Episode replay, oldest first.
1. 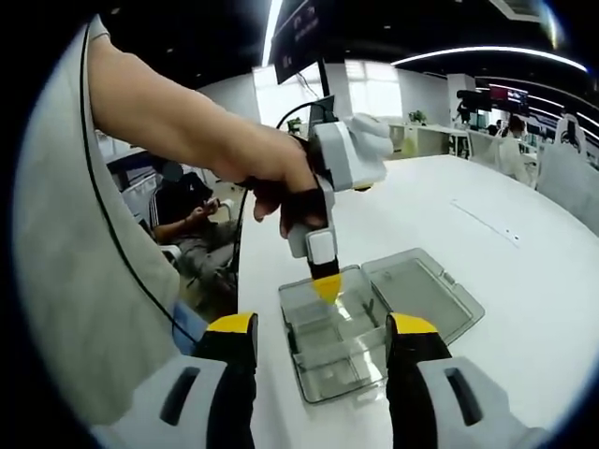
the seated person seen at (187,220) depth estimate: 95.2 centimetres
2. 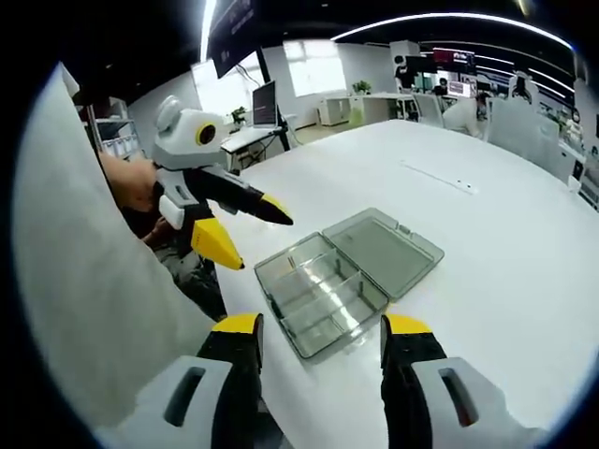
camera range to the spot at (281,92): 365.1 centimetres
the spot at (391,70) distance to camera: 407.5 centimetres
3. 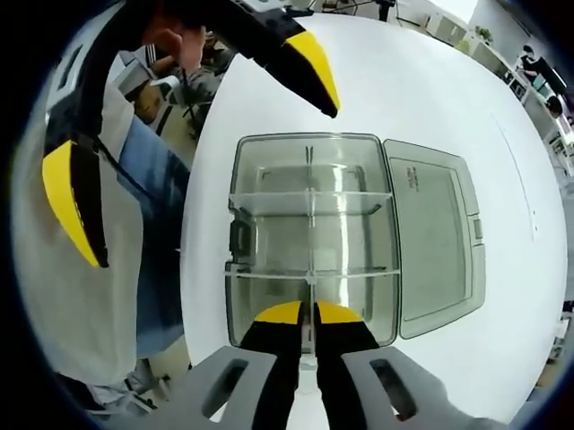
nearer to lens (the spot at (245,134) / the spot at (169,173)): the spot at (245,134)
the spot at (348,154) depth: 16.1 centimetres
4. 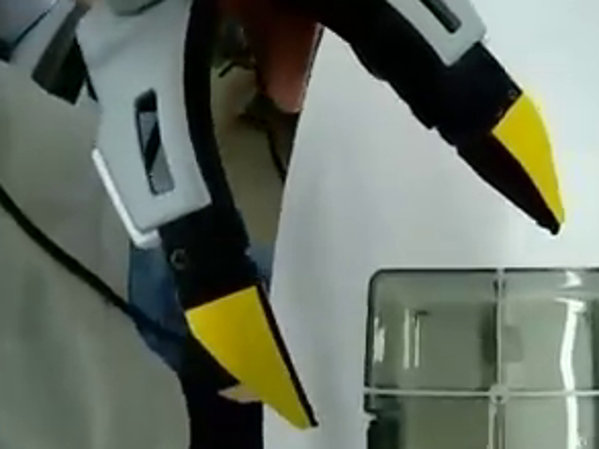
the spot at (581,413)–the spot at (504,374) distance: 4.5 centimetres
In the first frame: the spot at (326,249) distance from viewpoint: 17.0 centimetres
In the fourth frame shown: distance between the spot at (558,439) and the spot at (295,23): 21.6 centimetres
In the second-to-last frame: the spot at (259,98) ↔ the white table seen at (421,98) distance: 24.5 centimetres
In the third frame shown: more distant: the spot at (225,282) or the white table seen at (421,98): the white table seen at (421,98)
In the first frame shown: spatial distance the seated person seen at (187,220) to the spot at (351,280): 103.6 centimetres
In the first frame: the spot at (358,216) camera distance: 47.8 centimetres
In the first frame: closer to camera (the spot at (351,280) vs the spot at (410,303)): the spot at (410,303)
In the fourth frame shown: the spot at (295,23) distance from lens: 13.9 centimetres
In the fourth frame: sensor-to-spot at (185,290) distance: 10.5 centimetres
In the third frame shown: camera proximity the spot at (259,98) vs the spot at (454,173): the spot at (454,173)
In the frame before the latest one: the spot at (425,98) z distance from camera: 21.0 centimetres
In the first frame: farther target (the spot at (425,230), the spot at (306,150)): the spot at (425,230)
